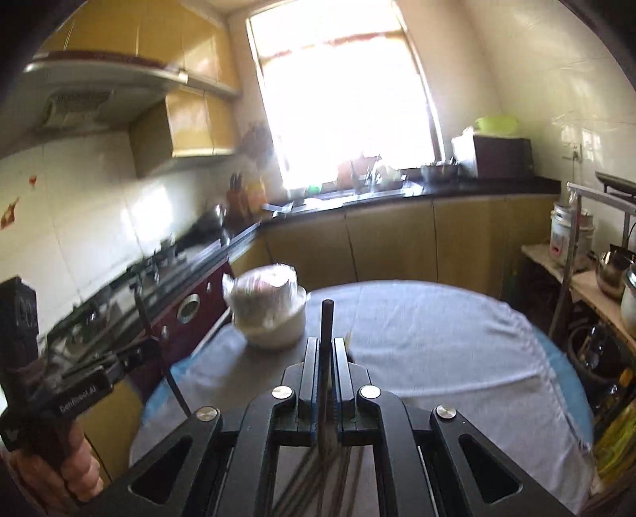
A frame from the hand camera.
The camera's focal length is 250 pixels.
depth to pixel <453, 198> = 99 cm.
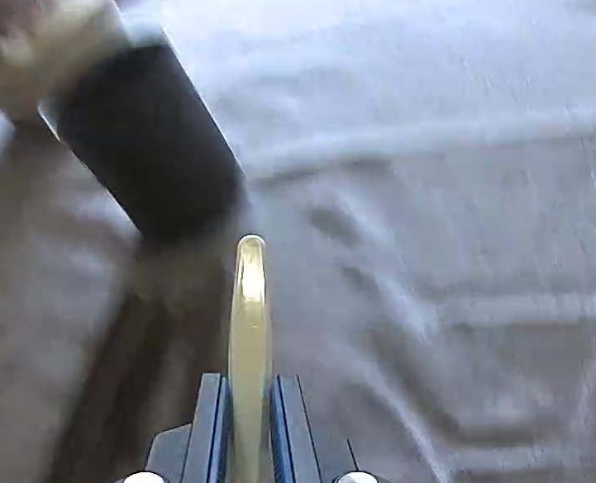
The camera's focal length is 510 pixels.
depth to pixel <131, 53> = 26 cm.
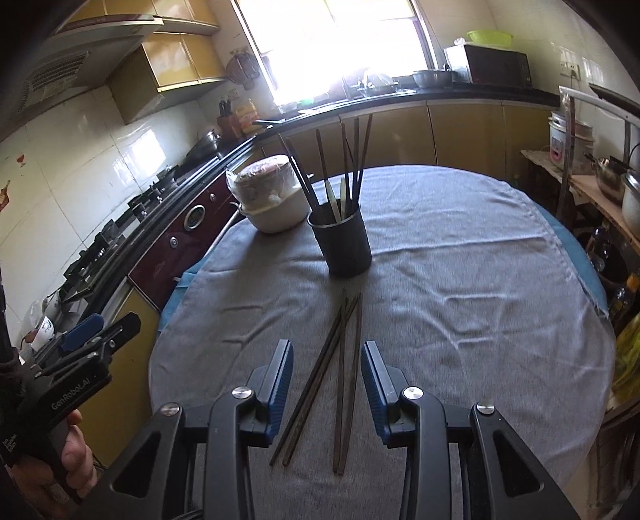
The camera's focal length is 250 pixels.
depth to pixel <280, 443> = 24 cm.
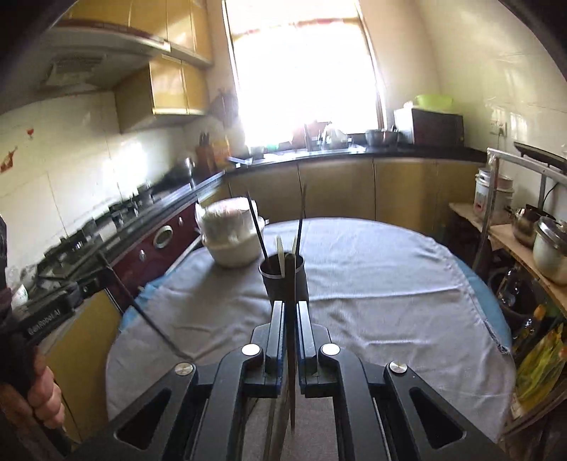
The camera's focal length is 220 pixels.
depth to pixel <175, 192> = 86 cm.
